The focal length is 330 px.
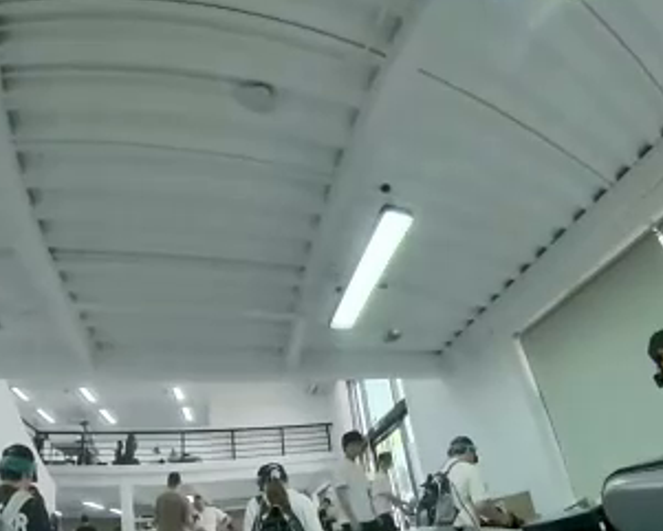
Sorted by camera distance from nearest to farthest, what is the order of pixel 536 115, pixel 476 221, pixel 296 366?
pixel 536 115 → pixel 476 221 → pixel 296 366

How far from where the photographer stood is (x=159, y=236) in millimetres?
2467

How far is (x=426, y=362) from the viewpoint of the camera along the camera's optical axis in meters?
3.99

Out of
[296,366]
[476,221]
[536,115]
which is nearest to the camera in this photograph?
[536,115]

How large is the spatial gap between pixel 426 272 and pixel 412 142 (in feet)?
4.11

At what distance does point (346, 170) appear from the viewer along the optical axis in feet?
6.83

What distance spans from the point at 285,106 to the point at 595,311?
2.71 metres

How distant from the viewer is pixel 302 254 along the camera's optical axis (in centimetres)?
272.4

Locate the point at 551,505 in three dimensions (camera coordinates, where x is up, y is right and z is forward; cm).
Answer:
(-213.8, 189.1, 200.5)

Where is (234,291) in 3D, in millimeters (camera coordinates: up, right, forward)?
(-201, -817, 2977)

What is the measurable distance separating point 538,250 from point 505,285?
551 millimetres

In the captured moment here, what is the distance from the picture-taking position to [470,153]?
208.3 cm

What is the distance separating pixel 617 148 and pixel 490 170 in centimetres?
100.4

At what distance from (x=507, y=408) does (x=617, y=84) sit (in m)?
2.97

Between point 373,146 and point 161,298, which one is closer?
point 373,146

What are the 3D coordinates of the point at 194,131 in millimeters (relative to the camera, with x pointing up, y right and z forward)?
(749, -767, 1961)

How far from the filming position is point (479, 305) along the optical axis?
11.029 feet

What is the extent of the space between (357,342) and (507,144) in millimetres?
2579

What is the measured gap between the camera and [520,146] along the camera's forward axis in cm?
201.4

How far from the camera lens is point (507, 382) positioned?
2.89m

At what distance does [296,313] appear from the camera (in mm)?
3112

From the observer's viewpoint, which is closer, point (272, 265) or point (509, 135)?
point (509, 135)

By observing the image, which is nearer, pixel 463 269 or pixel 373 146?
pixel 373 146
